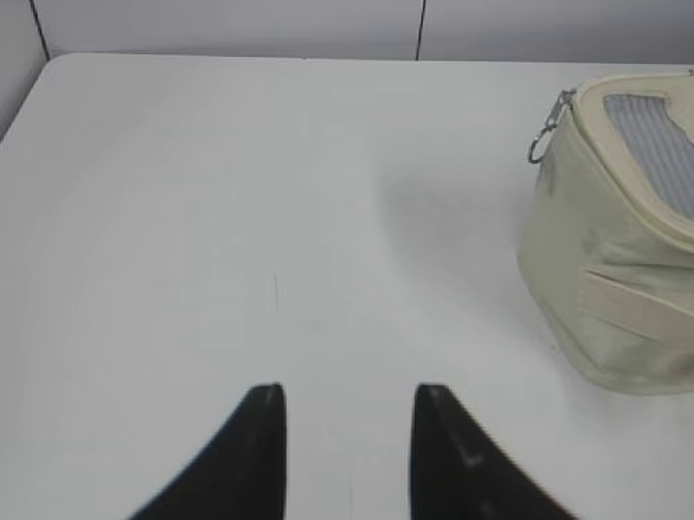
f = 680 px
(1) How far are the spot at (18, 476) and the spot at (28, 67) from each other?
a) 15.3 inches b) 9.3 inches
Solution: a
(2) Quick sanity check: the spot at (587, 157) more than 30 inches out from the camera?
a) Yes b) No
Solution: b
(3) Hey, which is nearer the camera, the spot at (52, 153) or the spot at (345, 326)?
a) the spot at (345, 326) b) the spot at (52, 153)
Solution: a
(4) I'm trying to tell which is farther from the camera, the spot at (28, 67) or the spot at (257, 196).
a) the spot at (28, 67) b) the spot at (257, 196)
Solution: a
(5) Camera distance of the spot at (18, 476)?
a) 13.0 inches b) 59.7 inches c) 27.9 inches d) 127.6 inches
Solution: a
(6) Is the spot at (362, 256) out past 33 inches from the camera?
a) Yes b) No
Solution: b
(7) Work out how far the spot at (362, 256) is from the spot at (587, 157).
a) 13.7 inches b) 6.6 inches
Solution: b
